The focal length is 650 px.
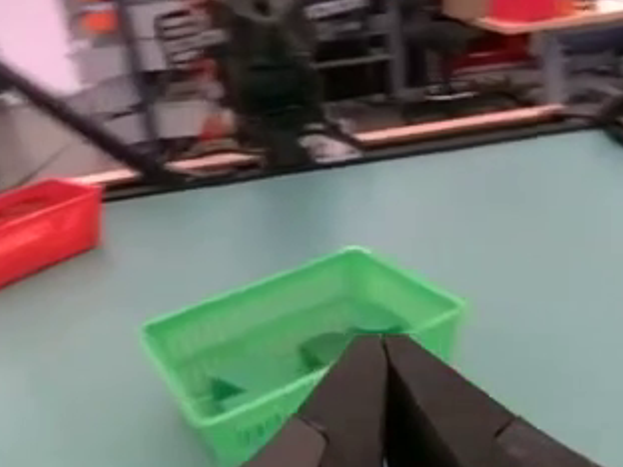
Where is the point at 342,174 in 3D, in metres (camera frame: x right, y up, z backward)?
(0.035, 0.065, -0.717)

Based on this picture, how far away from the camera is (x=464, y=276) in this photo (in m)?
0.469

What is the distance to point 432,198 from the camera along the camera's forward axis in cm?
61.2

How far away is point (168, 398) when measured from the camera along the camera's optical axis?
389 millimetres

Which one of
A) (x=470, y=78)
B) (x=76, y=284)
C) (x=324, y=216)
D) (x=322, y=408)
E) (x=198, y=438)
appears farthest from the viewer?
(x=470, y=78)

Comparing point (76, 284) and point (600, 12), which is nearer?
point (76, 284)

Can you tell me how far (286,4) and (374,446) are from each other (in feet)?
1.755

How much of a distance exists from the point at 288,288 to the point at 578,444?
0.585 feet

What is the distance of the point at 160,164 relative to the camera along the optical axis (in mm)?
737

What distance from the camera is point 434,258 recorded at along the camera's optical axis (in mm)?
502

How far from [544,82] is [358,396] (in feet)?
9.093

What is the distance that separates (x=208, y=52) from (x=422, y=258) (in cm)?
26.2

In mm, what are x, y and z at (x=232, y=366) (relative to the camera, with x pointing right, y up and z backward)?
(-46, -78, -379)

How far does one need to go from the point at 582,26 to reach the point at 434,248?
2062 mm

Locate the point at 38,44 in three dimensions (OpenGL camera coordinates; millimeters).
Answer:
(-1639, 1134, -3897)

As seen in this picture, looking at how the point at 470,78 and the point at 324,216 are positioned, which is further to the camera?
the point at 470,78

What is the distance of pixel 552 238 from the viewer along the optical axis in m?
0.503

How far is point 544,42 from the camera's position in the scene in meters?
2.522

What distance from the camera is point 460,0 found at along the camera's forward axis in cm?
261.2

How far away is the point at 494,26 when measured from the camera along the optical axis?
2350 millimetres

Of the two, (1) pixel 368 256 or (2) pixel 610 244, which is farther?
(2) pixel 610 244

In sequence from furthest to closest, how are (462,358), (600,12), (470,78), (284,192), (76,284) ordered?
(470,78) > (600,12) > (284,192) > (76,284) > (462,358)

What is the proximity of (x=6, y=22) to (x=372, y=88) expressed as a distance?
2.228 metres
